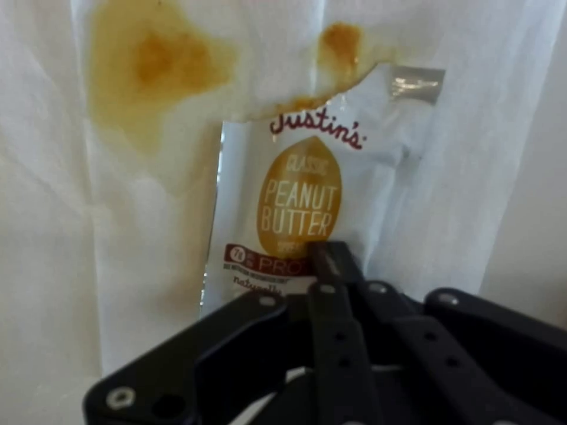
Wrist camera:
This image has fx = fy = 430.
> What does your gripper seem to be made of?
Black plastic with metal screws
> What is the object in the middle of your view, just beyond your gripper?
A torn packet of peanut butter
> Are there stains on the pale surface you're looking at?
Yes, there are.
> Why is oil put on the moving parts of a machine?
Oil reduces friction, so the parts move smoothly and wear out more slowly.
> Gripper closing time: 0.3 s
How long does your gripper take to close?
0.3 s
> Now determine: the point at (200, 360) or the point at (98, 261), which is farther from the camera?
Comparing how far the point at (200, 360) and the point at (98, 261) are from the camera, the farther is the point at (98, 261).
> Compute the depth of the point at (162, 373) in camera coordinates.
The point at (162, 373) sits 3.5 inches from the camera.
